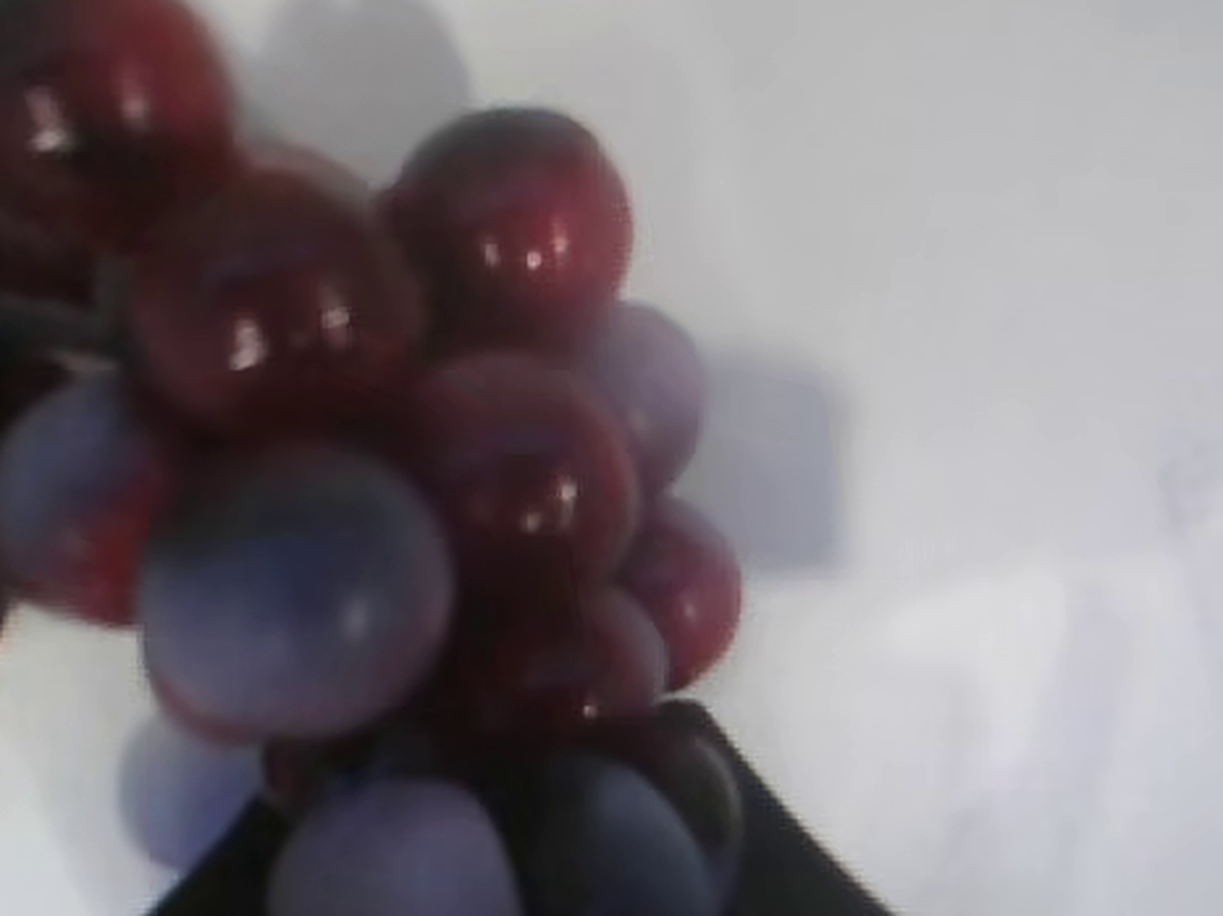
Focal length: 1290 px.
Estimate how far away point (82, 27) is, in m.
0.082
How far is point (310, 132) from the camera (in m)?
0.124
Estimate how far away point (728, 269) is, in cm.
12.8
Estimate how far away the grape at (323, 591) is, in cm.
7.9
